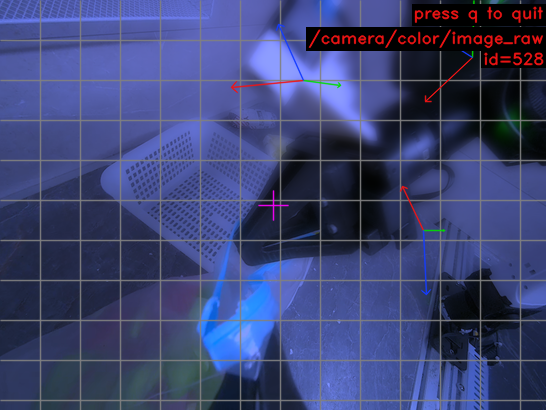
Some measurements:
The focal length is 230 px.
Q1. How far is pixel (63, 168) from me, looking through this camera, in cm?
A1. 44.3

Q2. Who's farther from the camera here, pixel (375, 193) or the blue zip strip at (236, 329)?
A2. pixel (375, 193)

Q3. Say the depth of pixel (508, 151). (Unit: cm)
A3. 17.3

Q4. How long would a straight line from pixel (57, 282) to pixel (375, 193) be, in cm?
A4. 45.4

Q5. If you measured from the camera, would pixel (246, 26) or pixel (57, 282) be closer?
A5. pixel (57, 282)

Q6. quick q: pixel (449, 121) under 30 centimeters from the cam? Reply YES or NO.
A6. YES.

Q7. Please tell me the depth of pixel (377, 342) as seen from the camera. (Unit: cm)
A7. 45.4

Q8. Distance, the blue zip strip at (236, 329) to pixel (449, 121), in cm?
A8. 18.4

